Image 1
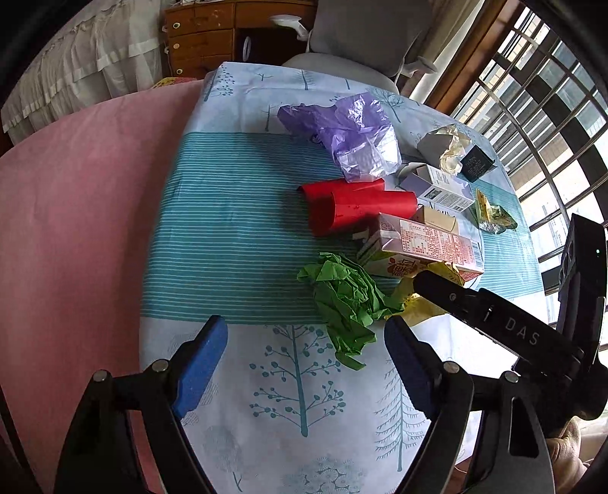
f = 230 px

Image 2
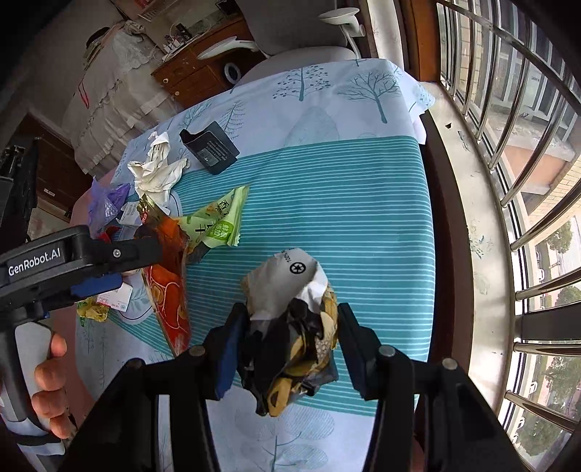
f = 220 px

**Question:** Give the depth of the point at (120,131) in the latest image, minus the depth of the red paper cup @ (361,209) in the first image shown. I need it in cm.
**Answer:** 93

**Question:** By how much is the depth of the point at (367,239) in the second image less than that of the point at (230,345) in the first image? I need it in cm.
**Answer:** 3

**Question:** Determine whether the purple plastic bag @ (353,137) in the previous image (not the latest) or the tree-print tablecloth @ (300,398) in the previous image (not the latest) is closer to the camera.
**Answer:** tree-print tablecloth

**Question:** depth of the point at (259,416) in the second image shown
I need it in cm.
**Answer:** 14

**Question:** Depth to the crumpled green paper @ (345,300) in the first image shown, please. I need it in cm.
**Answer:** 18

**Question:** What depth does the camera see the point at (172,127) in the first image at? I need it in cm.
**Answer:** 41

